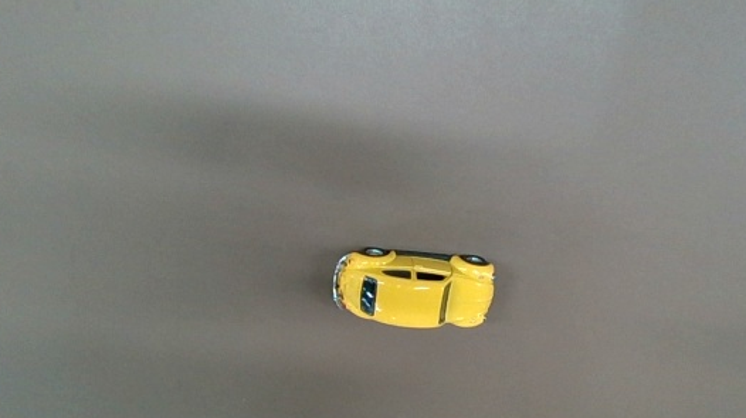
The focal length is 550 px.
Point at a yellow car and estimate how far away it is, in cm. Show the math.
Pixel: (412, 289)
Edges: (333, 283), (493, 295)
Apparent size = √((493 − 333)² + (295 − 283)²) = 160 px
Real size ≈ 10.8 cm
Distance from the camera = focal length × real size ÷ apparent size = 550 × 10.8 ÷ 160 = 37.1 cm
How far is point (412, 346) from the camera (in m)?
0.405
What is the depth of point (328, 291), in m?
0.384
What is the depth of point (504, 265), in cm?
39.1
